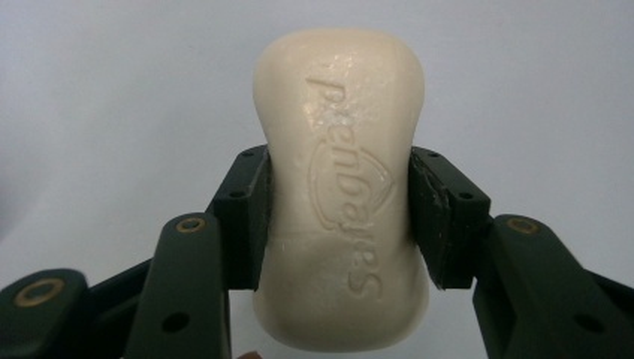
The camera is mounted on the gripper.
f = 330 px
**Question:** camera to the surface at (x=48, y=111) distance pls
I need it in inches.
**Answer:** Somewhere near 6.1 inches.

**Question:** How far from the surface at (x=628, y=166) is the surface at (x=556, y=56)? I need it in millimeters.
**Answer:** 72 millimeters

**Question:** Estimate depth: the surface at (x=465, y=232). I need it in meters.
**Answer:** Approximately 0.074 meters.

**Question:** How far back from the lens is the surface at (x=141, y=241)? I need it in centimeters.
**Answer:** Its depth is about 15.0 centimeters.

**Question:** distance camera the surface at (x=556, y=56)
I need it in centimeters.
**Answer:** 18.1 centimeters or so.

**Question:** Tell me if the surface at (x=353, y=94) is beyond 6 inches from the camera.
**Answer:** no

